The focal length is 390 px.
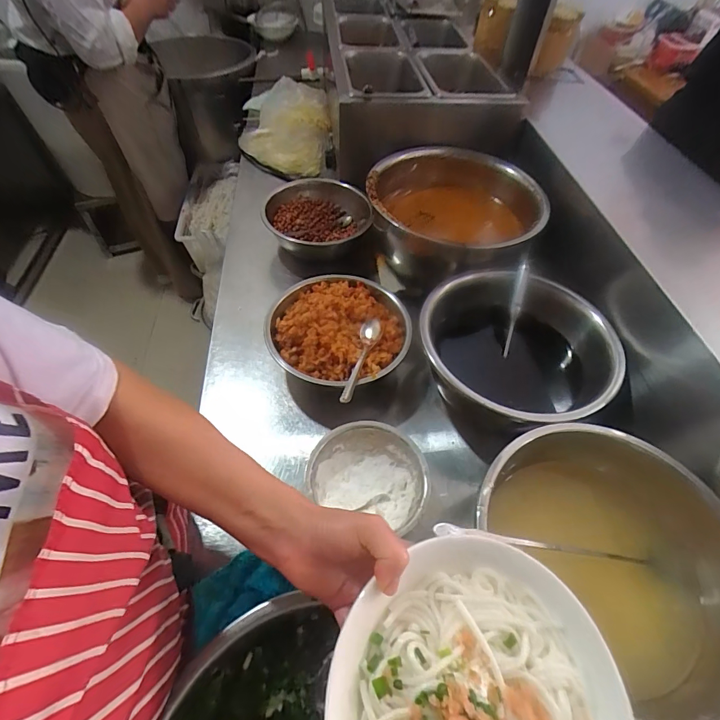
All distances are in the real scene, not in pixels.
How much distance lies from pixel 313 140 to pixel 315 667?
3.462 ft

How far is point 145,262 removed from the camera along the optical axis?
5.948 ft

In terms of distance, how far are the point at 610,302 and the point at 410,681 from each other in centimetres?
61.0

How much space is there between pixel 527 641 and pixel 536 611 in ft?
0.076

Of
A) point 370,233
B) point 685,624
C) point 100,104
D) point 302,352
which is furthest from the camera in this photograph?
point 100,104

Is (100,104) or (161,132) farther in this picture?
(161,132)

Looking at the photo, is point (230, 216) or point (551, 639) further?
point (230, 216)

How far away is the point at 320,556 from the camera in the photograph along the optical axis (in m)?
0.285

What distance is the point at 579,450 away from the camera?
0.468m

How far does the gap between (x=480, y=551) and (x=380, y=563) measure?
0.286 ft

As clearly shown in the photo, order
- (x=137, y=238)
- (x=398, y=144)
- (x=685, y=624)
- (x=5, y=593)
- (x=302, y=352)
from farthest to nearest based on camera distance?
1. (x=137, y=238)
2. (x=398, y=144)
3. (x=302, y=352)
4. (x=685, y=624)
5. (x=5, y=593)

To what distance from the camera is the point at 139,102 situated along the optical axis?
1092 mm

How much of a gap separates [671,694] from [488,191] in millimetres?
761

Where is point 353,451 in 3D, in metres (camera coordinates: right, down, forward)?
(-0.009, 0.125, 0.536)

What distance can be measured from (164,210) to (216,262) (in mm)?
349

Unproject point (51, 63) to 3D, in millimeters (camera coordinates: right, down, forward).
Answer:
(-785, -755, 1000)

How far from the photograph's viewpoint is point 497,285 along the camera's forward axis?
2.072ft

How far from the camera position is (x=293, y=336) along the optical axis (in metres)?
0.594

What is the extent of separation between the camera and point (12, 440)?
0.171 meters

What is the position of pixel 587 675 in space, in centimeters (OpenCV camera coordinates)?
(16.0, 22.2, 27.6)

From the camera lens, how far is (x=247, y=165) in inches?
53.87

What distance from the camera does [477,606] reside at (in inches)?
11.38
